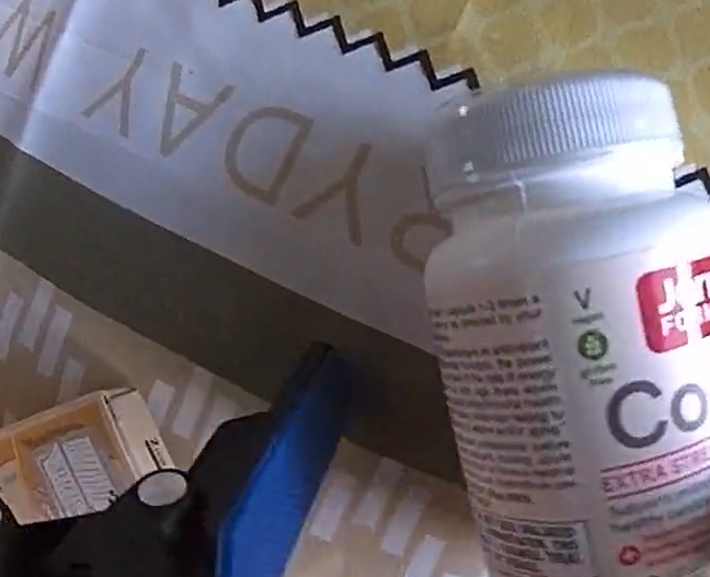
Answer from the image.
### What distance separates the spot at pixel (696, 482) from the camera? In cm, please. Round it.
8 centimetres

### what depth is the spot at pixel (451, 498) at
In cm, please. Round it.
13 centimetres

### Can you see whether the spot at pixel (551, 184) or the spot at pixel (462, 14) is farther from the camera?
The spot at pixel (462, 14)

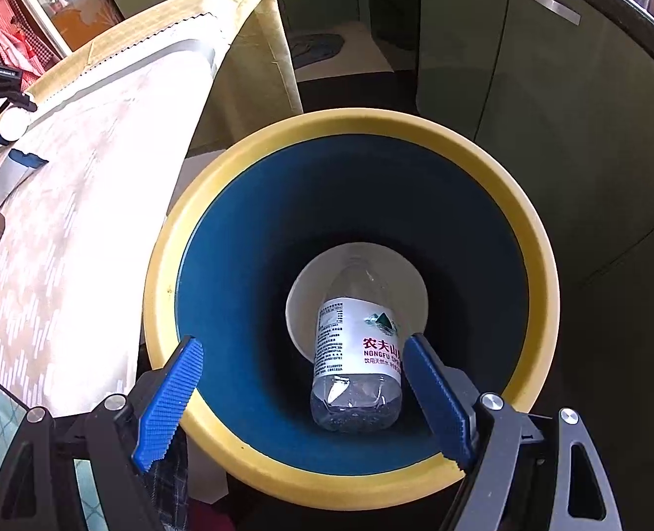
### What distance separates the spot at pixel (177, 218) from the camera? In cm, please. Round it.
17 centimetres

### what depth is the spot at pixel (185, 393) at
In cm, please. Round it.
9 centimetres

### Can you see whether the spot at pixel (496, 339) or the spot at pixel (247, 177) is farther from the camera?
The spot at pixel (247, 177)

